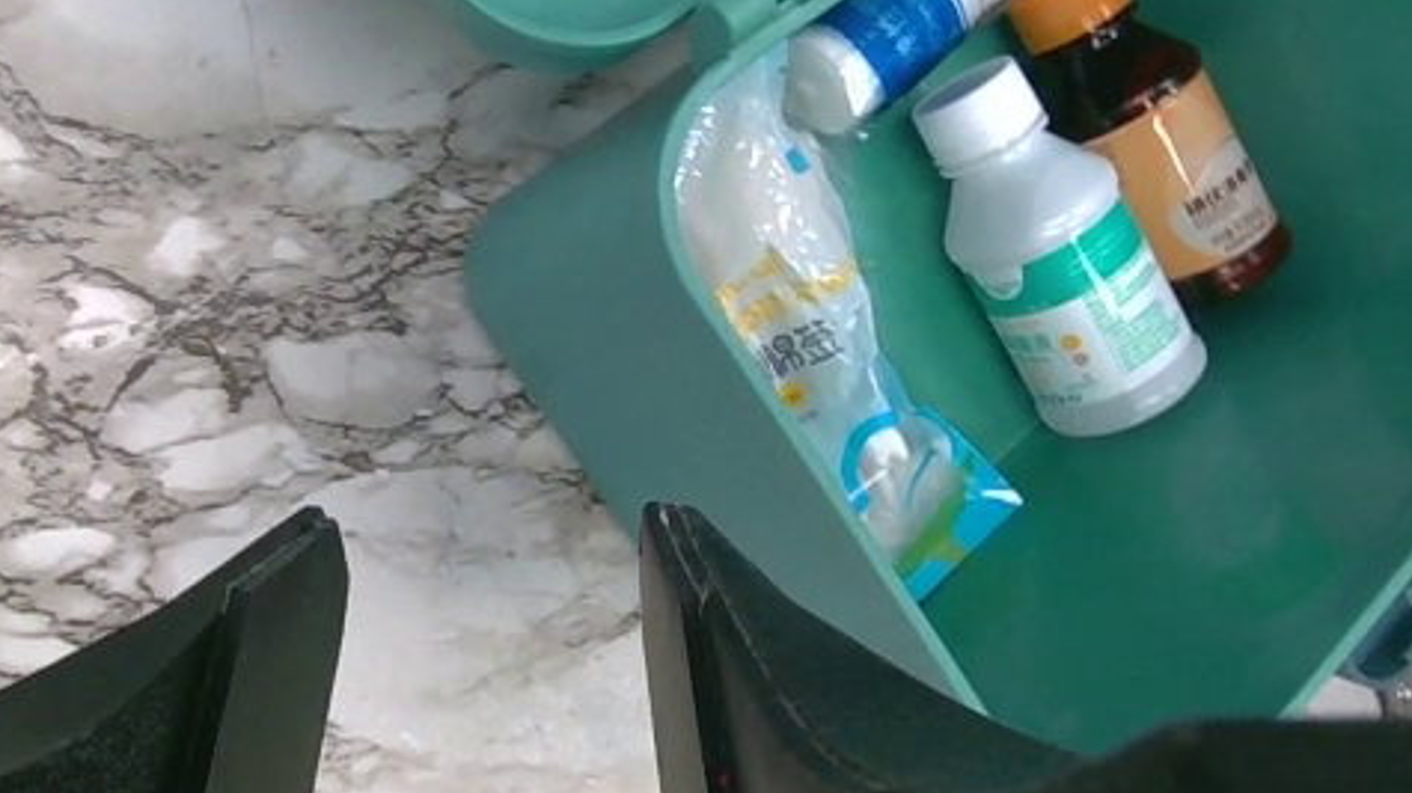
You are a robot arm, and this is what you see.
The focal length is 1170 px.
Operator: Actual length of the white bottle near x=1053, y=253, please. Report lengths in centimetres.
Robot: 10.2 centimetres.
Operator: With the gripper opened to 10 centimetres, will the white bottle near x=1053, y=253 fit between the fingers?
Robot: Yes.
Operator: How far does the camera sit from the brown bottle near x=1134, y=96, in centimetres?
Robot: 30.4 centimetres.
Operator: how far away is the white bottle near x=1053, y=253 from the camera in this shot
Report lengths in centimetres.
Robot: 29.2 centimetres.
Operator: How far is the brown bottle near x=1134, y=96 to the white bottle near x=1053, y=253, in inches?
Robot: 2.0 inches.
